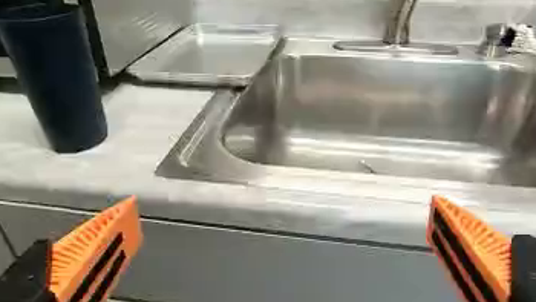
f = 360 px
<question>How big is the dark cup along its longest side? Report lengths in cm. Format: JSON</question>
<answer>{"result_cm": 18.0}</answer>
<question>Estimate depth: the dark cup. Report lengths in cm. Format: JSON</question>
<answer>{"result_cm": 37.8}</answer>
